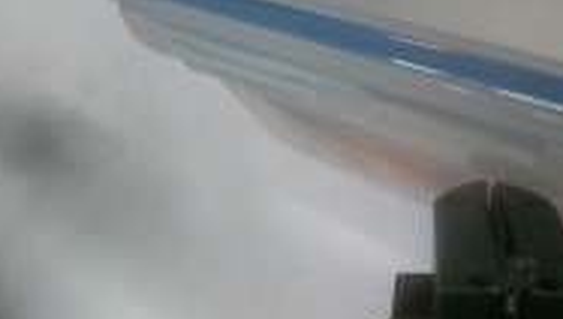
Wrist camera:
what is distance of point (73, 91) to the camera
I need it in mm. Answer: 281 mm.
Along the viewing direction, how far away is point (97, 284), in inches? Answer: 8.5 in.
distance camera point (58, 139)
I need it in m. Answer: 0.268 m.
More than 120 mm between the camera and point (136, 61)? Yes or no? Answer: Yes.
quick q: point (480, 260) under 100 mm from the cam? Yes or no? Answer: Yes.
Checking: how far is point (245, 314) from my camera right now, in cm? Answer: 18.4 cm.
